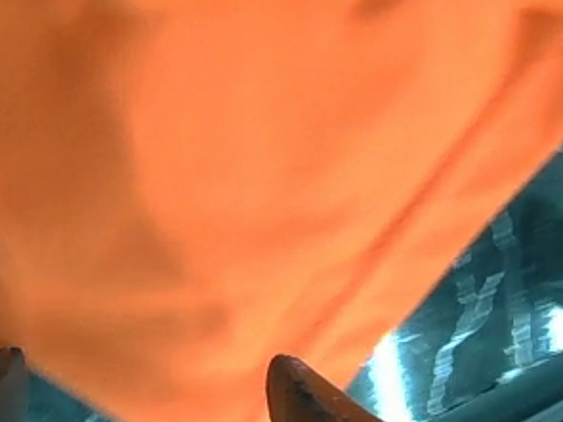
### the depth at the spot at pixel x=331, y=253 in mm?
173 millimetres

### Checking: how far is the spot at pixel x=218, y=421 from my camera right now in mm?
171 millimetres

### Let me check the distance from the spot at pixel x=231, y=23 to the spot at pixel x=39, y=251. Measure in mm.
55 millimetres

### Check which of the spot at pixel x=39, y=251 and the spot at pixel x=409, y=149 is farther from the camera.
the spot at pixel x=409, y=149

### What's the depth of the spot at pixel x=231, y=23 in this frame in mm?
139 millimetres

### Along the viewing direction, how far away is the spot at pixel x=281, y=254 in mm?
166 millimetres

